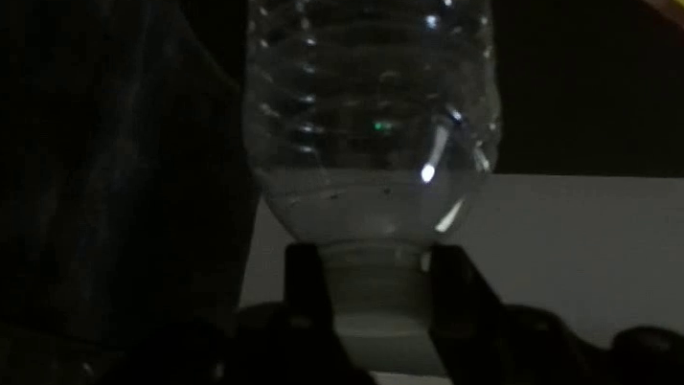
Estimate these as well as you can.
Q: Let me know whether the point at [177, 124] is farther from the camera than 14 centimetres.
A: yes
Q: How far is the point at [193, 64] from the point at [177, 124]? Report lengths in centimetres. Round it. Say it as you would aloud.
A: three centimetres
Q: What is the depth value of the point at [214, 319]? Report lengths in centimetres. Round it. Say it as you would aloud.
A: thirty-three centimetres
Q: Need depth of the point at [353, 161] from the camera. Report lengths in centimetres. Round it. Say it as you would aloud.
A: sixteen centimetres
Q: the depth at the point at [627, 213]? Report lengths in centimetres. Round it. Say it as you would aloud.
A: eighty-two centimetres
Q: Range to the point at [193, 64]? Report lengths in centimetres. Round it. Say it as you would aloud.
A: thirty-three centimetres
